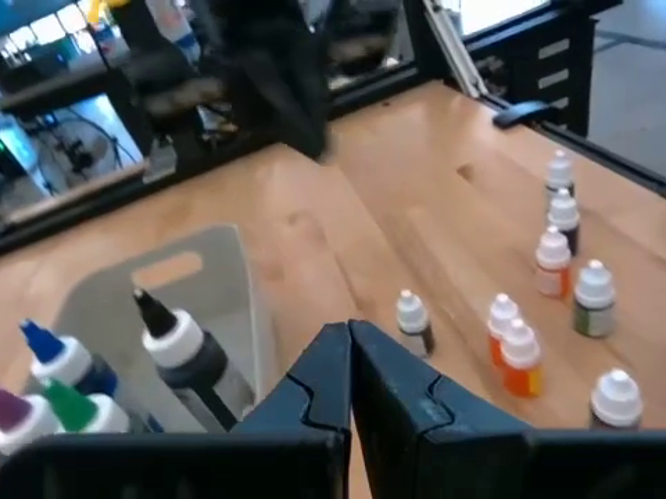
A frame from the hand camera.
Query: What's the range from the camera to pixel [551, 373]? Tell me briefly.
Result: Around 25.8 cm.
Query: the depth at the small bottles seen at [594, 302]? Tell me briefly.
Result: Roughly 25.2 cm.
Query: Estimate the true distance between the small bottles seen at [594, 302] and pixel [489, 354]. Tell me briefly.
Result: My estimate is 6.5 cm.
